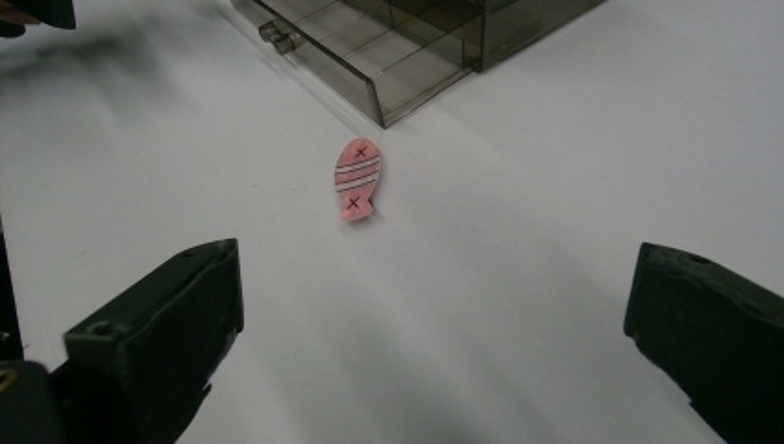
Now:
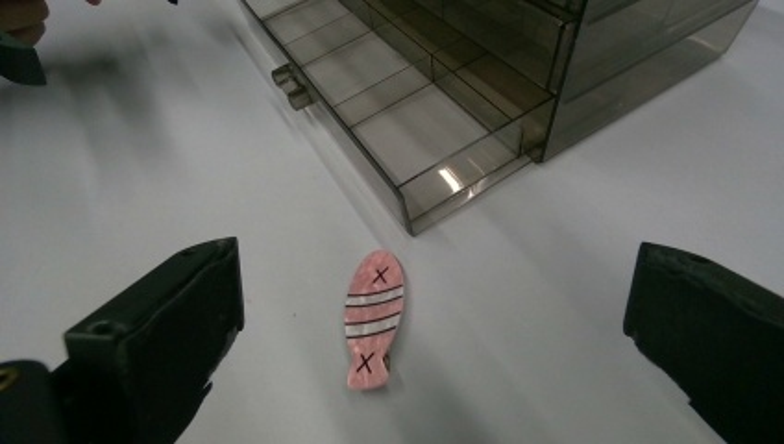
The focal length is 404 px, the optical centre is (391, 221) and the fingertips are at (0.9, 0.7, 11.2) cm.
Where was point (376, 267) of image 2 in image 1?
[357, 148]
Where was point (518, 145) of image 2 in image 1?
[461, 59]
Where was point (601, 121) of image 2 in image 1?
[525, 41]
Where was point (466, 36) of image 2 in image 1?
out of view
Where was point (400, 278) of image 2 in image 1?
[376, 152]
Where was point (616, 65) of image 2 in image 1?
out of view
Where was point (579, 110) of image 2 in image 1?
[504, 31]
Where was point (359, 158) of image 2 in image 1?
[337, 78]
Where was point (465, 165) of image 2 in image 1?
[420, 76]
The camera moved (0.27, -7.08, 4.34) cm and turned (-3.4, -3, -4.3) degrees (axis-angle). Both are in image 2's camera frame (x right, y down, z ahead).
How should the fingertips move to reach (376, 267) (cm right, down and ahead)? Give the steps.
Match in image 1: (357, 148)
Lens distortion: small
Corrected for the turn = (357, 148) rotated by (3.4, 3, 4.3) degrees = (384, 122)
Shift in y = 122 - 267 = -145 px
Pixels from centre = 122 - 221 = -99 px
Depth = (focal length * move down - pixels from centre * move ahead) / shift = (404 * (-7.08) - (-99) * 4.34) / (-145) = (-2860.32 - (-429.66)) / (-145) = -2430.66 / (-145) = 16.8 cm
Right of the camera = (x - centre x) * depth / focal length = (376 - 391) * 16.8 / 404 = -0.6 cm
Down from the camera = (y - centre y) * depth / focal length = (267 - 221) * 16.8 / 404 = 1.9 cm
Offset = (right, down, depth) - fingertips = (-0.6, 1.9, 16.8) - (0.9, 0.7, 11.2) = (-1.5, 1.2, 5.6) cm
Would closing now pinch that exact spot? no
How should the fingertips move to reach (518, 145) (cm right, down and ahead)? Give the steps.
Match in image 1: (461, 59)
Lens distortion: small
Corrected for the turn = (461, 59) rotated by (3.4, 3, 4.3) degrees = (499, 35)
Shift in y = 35 - 145 = -110 px
Pixels from centre = 35 - 221 = -186 px
Depth = (focal length * move down - pixels from centre * move ahead) / shift = (404 * (-7.08) - (-186) * 4.34) / (-110) = (-2860.32 - (-807.24)) / (-110) = -2053.08 / (-110) = 18.7 cm
Right of the camera = (x - centre x) * depth / focal length = (518 - 391) * 18.7 / 404 = 5.9 cm
Down from the camera = (y - centre y) * depth / focal length = (145 - 221) * 18.7 / 404 = -3.5 cm
Offset = (right, down, depth) - fingertips = (5.9, -3.5, 18.7) - (0.9, 0.7, 11.2) = (5.0, -4.2, 7.5) cm
Would closing now pinch that exact spot? no
